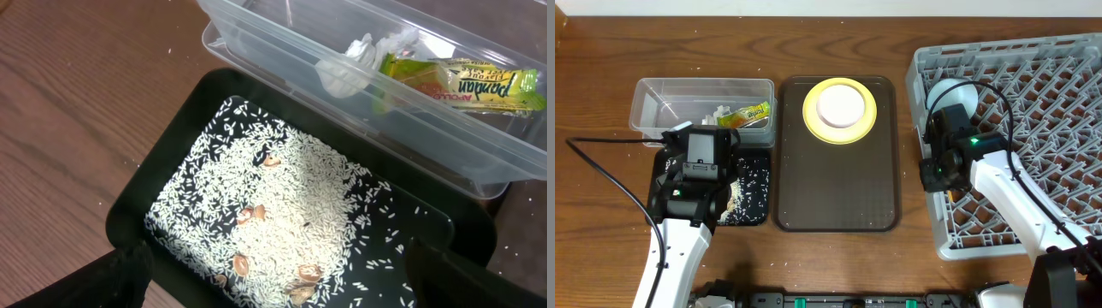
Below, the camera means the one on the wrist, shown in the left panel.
- lateral correction for the black tray located at x=137, y=196: left
- lateral correction for the snack wrapper located at x=462, y=84: right
- lateral correction for the crumpled tissue located at x=355, y=64: right
- EE-frame vertical error the snack wrapper located at x=462, y=84 (millimetres; use signs: + is up): 20
- TCP advance needed to reach the black tray located at x=137, y=196 (millimetres): 142
